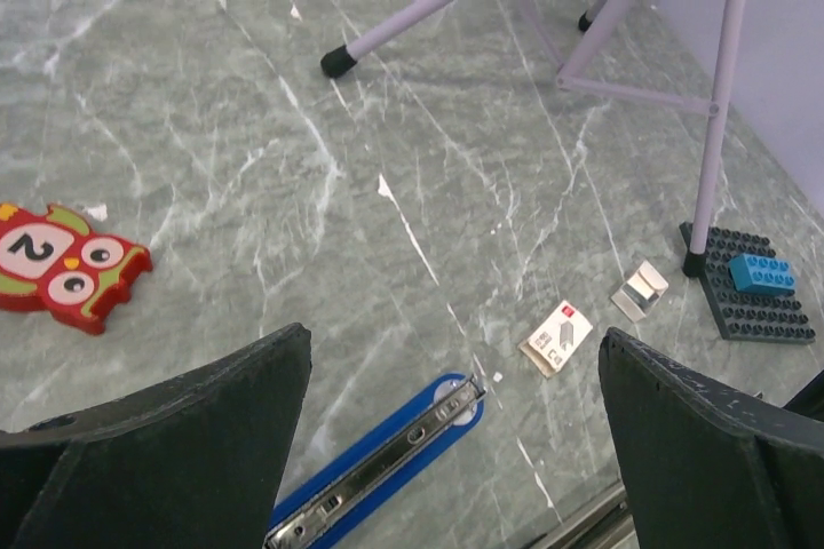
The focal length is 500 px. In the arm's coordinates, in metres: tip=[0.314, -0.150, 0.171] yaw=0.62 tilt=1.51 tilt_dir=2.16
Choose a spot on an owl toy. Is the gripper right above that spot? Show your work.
Owl toy: pixel (65, 269)
Spot straight below the gripper: (348, 459)
Offset right in the image ≈ -0.155 m
Offset up in the image ≈ 0.068 m
Image right, in the arm's axes = (cos(yaw), sin(yaw)) = (cos(0.62), sin(0.62)) = (0.814, 0.581)
Image up, in the arm's axes = (-sin(yaw), cos(yaw)) = (-0.581, 0.814)
Move = offset right * image right + offset up * image up = -0.155 * (0.814, 0.581) + 0.068 * (-0.581, 0.814) = (-0.166, -0.035) m
Goal = tip + move = (0.314, -0.150) + (-0.166, -0.035) = (0.148, -0.185) m
Length of the move = sqrt((-0.166)^2 + (-0.035)^2) = 0.170 m
Lined up (within 0.02 m)? 0.170 >= 0.02, so no
